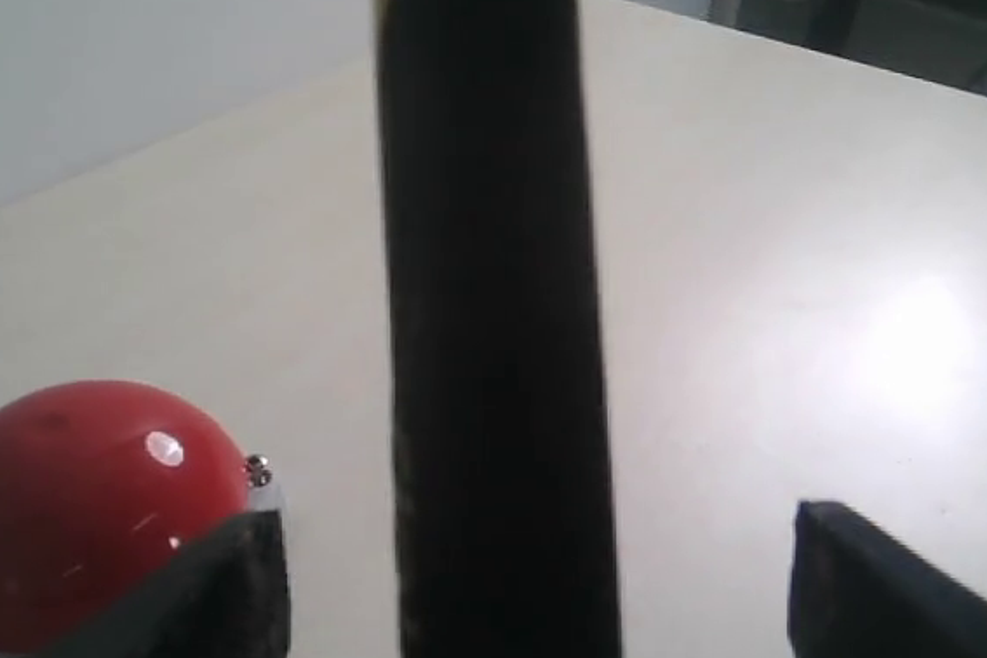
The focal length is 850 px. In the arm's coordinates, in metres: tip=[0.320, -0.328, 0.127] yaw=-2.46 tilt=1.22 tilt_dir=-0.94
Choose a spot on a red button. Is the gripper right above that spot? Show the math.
Red button: pixel (87, 502)
Where the gripper would land: below the picture
Gap right in the picture ≈ -0.105 m
Gap up in the picture ≈ 0.074 m
Picture right, in the arm's axes = (cos(yaw), sin(yaw)) = (cos(-2.46), sin(-2.46)) = (-0.777, -0.630)
Picture up, in the arm's axes = (-sin(yaw), cos(yaw)) = (0.630, -0.777)
Move = gap right * picture right + gap up * picture up = -0.105 * (-0.777, -0.630) + 0.074 * (0.630, -0.777) = (0.128, 0.009) m
Target = tip + move = (0.320, -0.328) + (0.128, 0.009) = (0.448, -0.319) m
Distance to move = sqrt(0.128^2 + 0.009^2) = 0.128 m
Lined up (within 0.02 m)? 0.128 >= 0.02, so no
